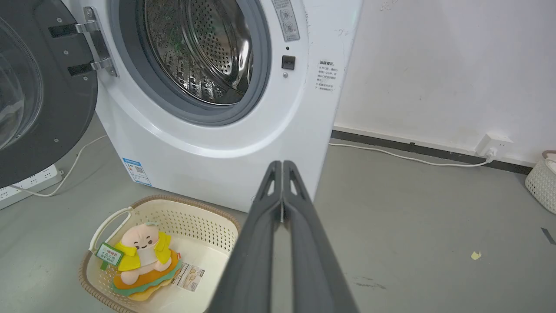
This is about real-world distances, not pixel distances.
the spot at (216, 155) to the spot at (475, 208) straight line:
35.4 inches
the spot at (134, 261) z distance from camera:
17.4 inches
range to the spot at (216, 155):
20.8 inches
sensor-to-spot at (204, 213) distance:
20.8 inches
